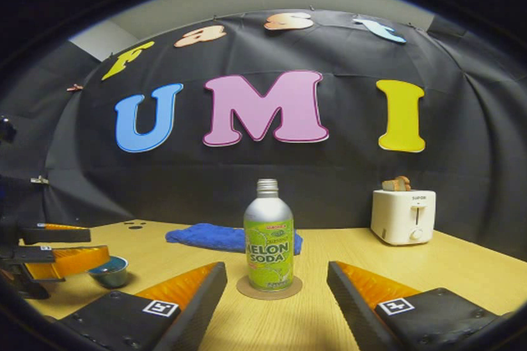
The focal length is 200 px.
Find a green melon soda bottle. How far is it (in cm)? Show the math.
Location: (269, 243)
Endpoints: (245, 237), (295, 234)
Size in the image = sqrt((295 - 245)^2 + (237 - 234)^2) = 50 px
Physical size: about 6.6 cm
Depth = focal length * physical size / size in the image = 200 * 6.6 / 50 = 26.4 cm
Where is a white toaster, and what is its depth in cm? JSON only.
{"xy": [403, 215], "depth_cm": 39.8}
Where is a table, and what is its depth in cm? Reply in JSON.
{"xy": [313, 332], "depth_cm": 16.9}
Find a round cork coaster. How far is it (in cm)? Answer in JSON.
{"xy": [270, 295], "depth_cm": 25.9}
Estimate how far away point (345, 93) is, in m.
0.51
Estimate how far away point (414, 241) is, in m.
0.39
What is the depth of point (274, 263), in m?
0.26
